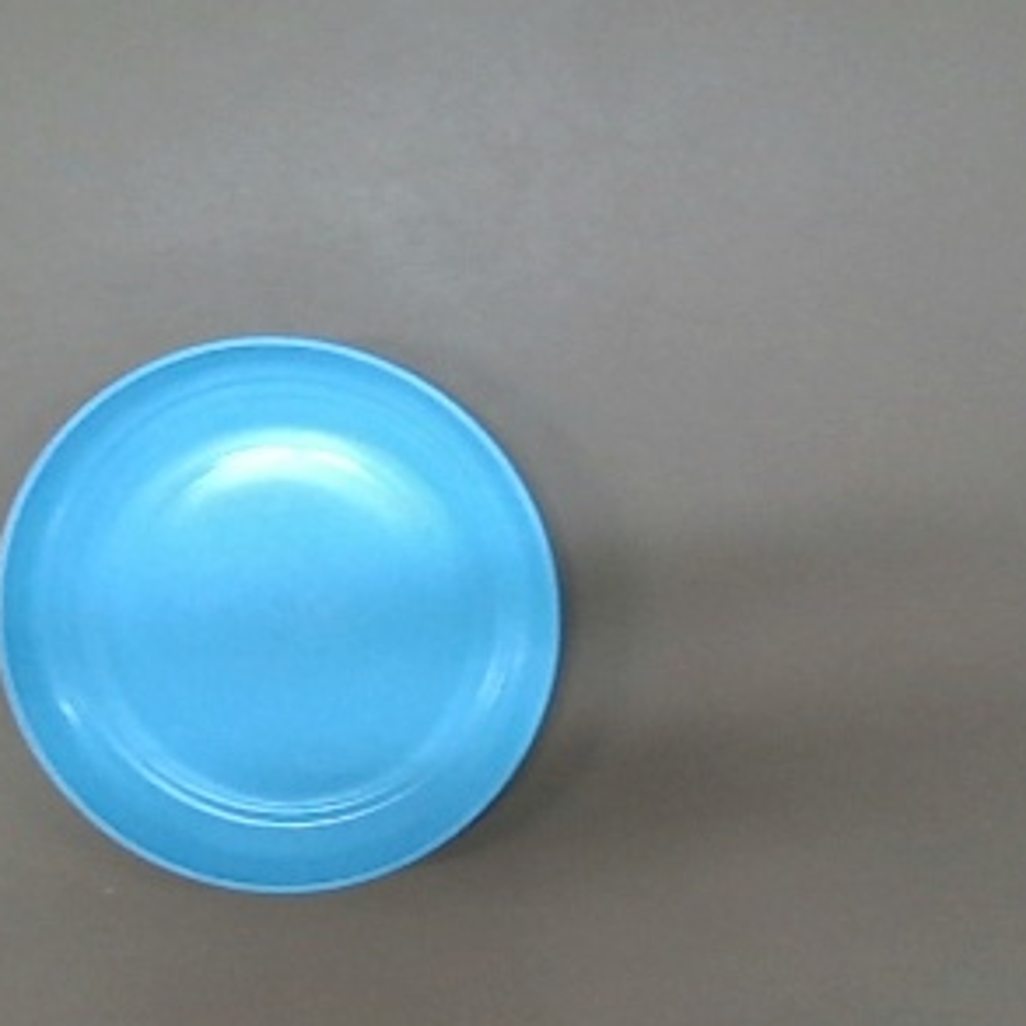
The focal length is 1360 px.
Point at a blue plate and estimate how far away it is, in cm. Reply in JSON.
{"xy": [274, 590], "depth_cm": 49.2}
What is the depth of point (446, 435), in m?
0.473
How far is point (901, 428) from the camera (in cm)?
48.6
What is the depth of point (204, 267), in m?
0.480
